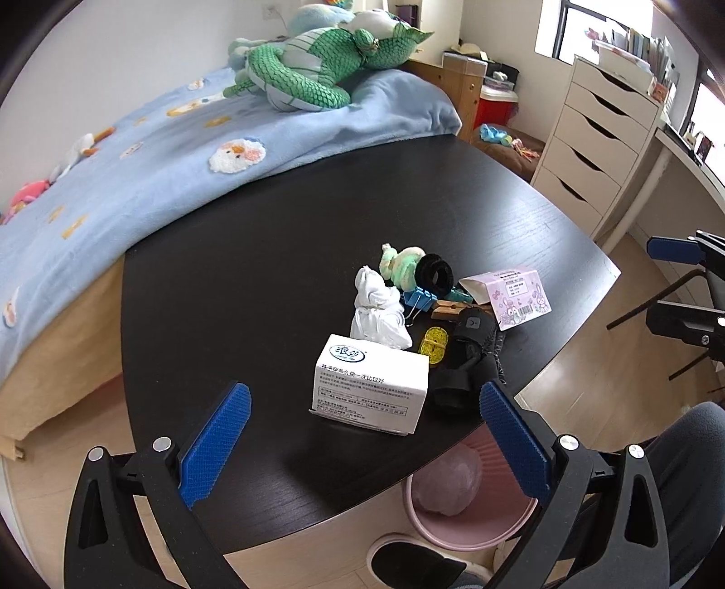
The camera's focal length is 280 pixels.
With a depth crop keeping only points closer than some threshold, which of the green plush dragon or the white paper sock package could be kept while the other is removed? the white paper sock package
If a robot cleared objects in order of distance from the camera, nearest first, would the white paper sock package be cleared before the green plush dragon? yes
